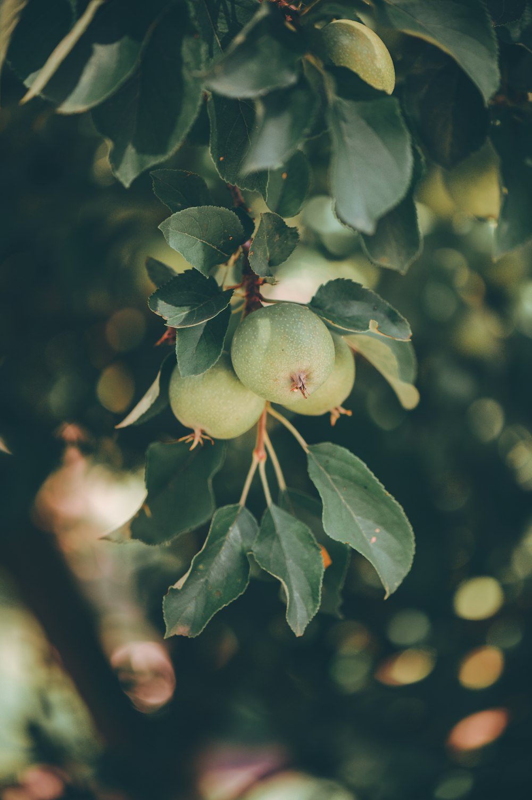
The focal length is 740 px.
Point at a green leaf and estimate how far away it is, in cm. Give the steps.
Location: (152, 106)
Edges: (121, 180), (183, 6)
Apparent size = sqrt((183 - 121)**2 + (180 - 6)**2) = 185 px
Physical size ~ 7.1 cm
Depth = focal length * physical size / apparent size = 740 * 7.1 / 185 = 28.4 cm
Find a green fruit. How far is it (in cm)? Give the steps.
Location: (282, 353)
Edges: (233, 340), (333, 365)
Apparent size = sqrt((333 - 233)**2 + (365 - 340)**2) = 103 px
Physical size ~ 4.4 cm
Depth = focal length * physical size / apparent size = 740 * 4.4 / 103 = 31.6 cm
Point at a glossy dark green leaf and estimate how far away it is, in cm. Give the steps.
Location: (362, 513)
Edges: (316, 445), (404, 577)
Apparent size = sqrt((404 - 316)**2 + (577 - 445)**2) = 159 px
Physical size ~ 7.3 cm
Depth = focal length * physical size / apparent size = 740 * 7.3 / 159 = 34.0 cm
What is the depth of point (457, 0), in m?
0.278
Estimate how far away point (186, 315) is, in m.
0.306
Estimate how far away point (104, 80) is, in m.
0.271
